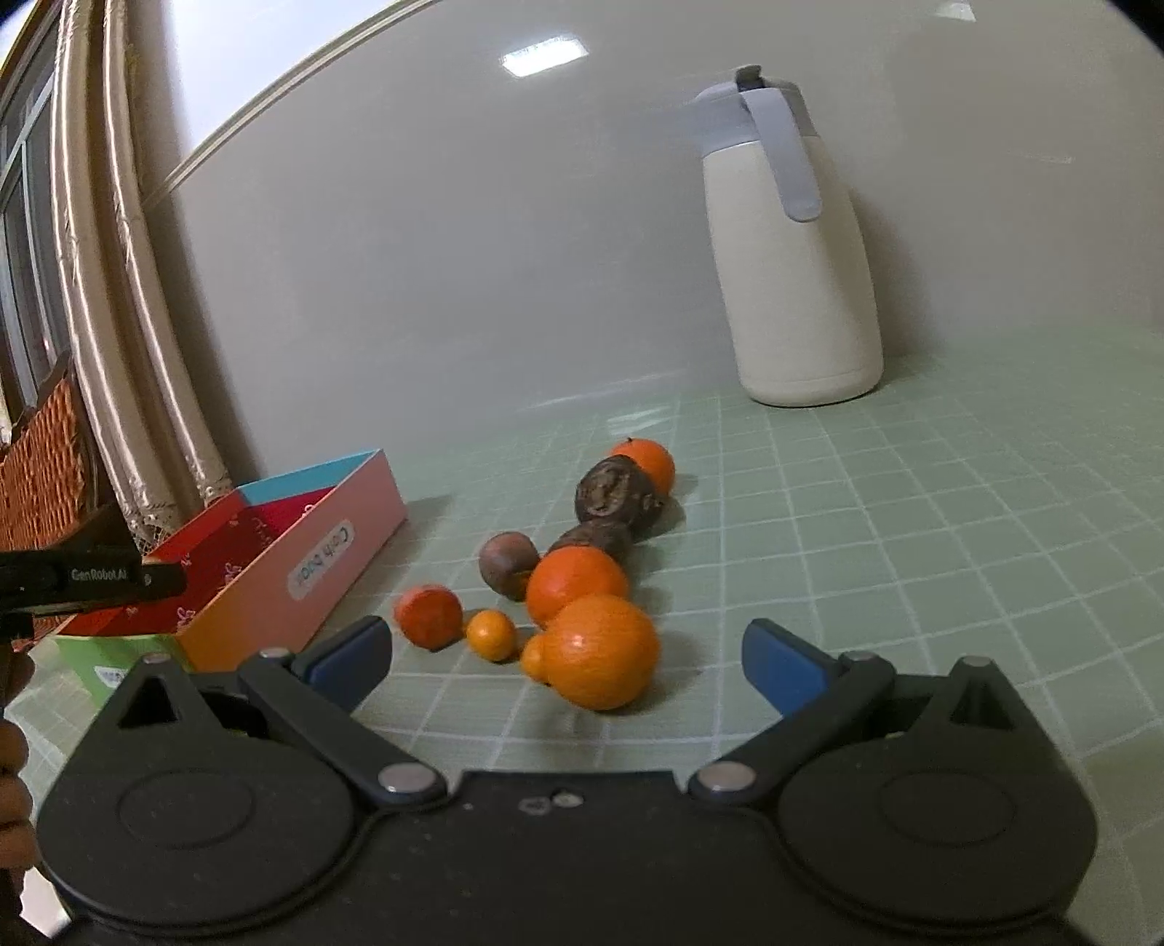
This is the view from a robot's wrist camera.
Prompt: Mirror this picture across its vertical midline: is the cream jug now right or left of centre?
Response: left

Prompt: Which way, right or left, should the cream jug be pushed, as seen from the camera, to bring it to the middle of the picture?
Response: left

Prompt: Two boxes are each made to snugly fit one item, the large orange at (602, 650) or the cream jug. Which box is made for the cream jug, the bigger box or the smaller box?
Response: the bigger box

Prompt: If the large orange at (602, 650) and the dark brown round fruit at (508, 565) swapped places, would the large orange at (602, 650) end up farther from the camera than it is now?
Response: yes

